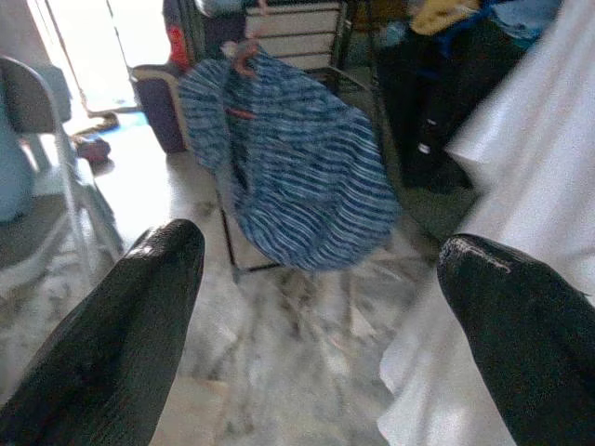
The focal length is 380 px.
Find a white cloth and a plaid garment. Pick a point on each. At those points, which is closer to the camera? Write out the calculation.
White cloth: pixel (527, 141), depth ≈ 38.2 cm
Plaid garment: pixel (300, 167), depth ≈ 59.5 cm
Compare the depths: 38.2 < 59.5
Closer to the camera: white cloth
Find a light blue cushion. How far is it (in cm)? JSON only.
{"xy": [15, 167], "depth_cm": 79.7}
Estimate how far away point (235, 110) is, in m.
0.61
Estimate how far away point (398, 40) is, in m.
1.22
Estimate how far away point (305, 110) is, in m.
0.55
